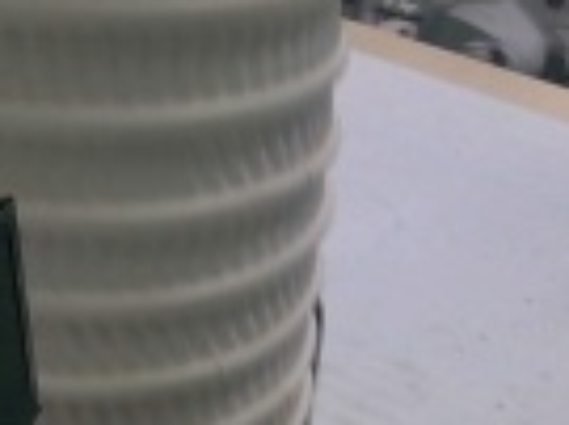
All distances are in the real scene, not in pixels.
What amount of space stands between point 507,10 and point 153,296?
222.3 cm

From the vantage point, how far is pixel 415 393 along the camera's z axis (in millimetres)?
365

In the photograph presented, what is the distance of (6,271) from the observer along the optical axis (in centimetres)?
9.2

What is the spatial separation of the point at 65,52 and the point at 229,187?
3.0cm

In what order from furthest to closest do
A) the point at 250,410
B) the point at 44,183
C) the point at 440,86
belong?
the point at 440,86, the point at 250,410, the point at 44,183

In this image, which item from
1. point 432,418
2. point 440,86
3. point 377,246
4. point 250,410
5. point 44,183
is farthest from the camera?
point 440,86

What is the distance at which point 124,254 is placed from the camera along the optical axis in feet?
0.43

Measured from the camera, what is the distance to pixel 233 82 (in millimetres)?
127

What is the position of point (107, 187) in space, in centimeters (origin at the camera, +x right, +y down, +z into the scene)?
(-2.4, -0.3, 12.8)

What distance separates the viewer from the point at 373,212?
49.4cm

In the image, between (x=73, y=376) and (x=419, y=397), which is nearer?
(x=73, y=376)

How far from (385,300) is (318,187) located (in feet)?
0.92

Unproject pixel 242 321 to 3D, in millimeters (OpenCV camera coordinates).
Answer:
(-7, 18, 147)

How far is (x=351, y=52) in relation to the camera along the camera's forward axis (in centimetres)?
72.3

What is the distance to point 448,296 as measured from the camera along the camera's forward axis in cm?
42.8

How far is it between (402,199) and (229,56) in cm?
39.2

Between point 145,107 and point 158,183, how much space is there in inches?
0.45

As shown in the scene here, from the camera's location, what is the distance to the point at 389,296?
42.5 centimetres

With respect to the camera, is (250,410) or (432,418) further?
(432,418)

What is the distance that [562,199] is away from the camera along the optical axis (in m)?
0.53

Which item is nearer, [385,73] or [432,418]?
[432,418]

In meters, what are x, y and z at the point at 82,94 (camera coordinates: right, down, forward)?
(-0.026, -0.015, 0.122)
